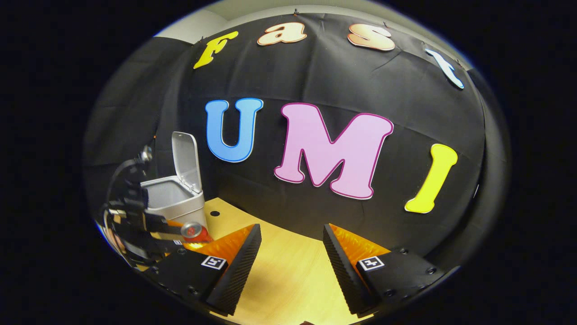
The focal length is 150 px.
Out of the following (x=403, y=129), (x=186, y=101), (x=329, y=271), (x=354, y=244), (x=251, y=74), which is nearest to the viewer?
(x=354, y=244)

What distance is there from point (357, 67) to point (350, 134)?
11.17 inches

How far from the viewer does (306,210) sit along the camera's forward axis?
591 mm

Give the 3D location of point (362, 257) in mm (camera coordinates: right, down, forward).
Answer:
(51, 73, 75)

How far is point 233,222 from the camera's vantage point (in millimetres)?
702

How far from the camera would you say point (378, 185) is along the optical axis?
1.419ft

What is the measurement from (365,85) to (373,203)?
47.0 cm

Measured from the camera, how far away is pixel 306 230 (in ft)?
2.089

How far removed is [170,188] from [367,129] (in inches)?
31.66

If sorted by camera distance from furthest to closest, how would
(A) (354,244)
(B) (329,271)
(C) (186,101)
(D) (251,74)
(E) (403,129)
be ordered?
1. (C) (186,101)
2. (D) (251,74)
3. (B) (329,271)
4. (E) (403,129)
5. (A) (354,244)

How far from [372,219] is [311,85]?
616 mm

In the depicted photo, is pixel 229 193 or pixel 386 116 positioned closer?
pixel 386 116

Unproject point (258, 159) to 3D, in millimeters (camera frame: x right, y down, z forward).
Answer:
(-135, -36, 596)

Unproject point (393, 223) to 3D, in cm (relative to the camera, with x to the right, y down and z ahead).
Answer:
(42.1, 26.6, 44.4)

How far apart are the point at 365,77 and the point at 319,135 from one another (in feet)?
0.955

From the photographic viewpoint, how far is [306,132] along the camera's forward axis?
0.481 metres

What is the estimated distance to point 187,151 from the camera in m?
0.390

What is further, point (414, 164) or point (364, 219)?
point (364, 219)

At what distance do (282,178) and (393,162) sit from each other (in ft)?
1.377

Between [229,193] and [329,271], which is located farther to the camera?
[229,193]

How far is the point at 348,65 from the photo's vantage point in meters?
0.356

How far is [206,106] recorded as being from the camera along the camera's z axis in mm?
626

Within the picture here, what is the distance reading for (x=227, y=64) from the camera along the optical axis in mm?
516
